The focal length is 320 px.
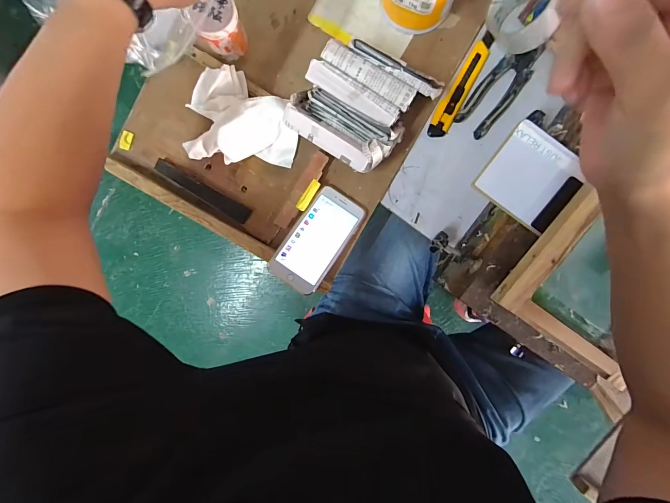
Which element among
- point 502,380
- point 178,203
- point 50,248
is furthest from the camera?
point 502,380

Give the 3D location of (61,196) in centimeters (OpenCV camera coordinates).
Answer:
(-22.6, -4.5, 26.2)

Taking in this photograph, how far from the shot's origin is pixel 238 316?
3.977ft

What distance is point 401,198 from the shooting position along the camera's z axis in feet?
1.66

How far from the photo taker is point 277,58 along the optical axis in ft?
1.58

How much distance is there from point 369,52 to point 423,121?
13.3 cm

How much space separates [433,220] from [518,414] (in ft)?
1.22

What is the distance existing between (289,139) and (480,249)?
0.33 metres

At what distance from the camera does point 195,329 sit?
121.6 centimetres

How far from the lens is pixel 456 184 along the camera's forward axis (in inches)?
19.58

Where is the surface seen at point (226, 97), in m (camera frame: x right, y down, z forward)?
(-0.153, -0.217, 0.449)

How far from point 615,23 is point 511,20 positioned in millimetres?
400

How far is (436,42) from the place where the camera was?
474mm

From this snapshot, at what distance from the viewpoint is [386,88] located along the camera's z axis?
1.344 ft

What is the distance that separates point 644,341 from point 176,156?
58.5 cm

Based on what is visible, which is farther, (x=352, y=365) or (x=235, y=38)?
(x=235, y=38)

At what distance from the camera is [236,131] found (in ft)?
1.47

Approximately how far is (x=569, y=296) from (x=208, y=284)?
1.12 m

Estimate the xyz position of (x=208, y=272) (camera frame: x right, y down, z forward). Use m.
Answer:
(-0.480, 0.081, 1.211)

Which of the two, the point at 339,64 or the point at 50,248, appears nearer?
the point at 50,248

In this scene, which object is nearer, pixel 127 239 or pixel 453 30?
pixel 453 30

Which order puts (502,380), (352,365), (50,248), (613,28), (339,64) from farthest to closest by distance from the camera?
(502,380)
(339,64)
(352,365)
(50,248)
(613,28)

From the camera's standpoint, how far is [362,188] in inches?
19.39
